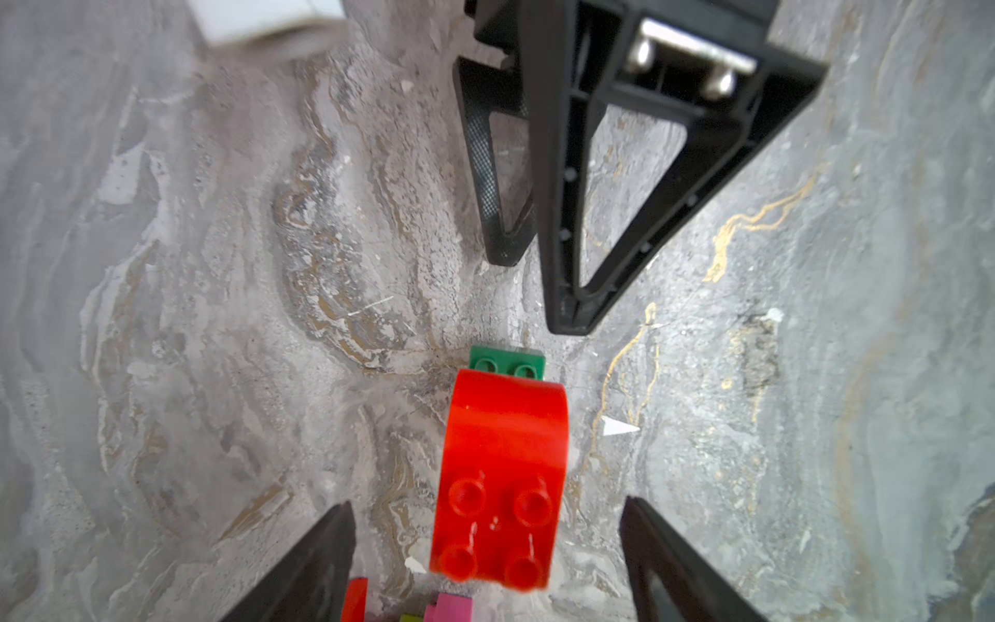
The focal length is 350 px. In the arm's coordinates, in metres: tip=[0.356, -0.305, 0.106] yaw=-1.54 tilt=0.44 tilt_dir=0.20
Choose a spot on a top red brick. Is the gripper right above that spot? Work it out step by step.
Top red brick: at (506, 430)
Spot straight below the gripper: (488, 516)
Gap right in the picture ≈ 0.005 m
Gap up in the picture ≈ 0.023 m
Picture right, in the arm's axes = (cos(yaw), sin(yaw)) = (cos(-1.54), sin(-1.54)) = (0.031, -1.000)
Picture up, in the arm's axes = (-sin(yaw), cos(yaw)) = (1.000, 0.031)
Move = gap right × picture right + gap up × picture up = 0.005 × (0.031, -1.000) + 0.023 × (1.000, 0.031) = (0.023, -0.004) m
Target = tip + move = (0.356, -0.305) + (0.023, -0.004) = (0.379, -0.309) m
Distance to move = √(0.023² + (-0.004)²) = 0.023 m
Lined up (within 0.02 m)? 0.023 ≥ 0.02, so no
